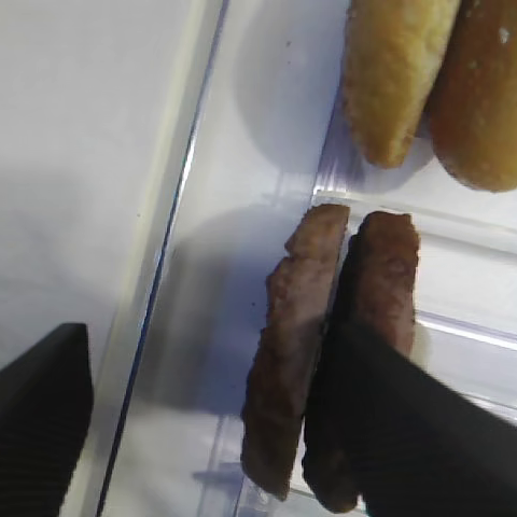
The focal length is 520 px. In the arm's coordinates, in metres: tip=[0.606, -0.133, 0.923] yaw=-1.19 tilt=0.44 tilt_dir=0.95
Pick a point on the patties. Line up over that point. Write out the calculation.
Patties: pixel (327, 349)
Spot straight below the gripper: (274, 296)
Gap right in the picture ≈ 0.025 m
Gap up in the picture ≈ -0.002 m
Picture right, in the arm's axes = (cos(yaw), sin(yaw)) = (cos(-1.19), sin(-1.19)) = (0.372, -0.928)
Picture up, in the arm's axes = (-sin(yaw), cos(yaw)) = (0.928, 0.372)
Move = gap right × picture right + gap up × picture up = 0.025 × (0.372, -0.928) + (-0.002) × (0.928, 0.372) = (0.007, -0.024) m
New position = tip + move = (0.606, -0.133) + (0.007, -0.024) = (0.613, -0.157) m
Length of the move = √(0.007² + (-0.024)²) = 0.025 m
Lined up to begin with (within 0.02 m)? 0.025 ≥ 0.02, so no
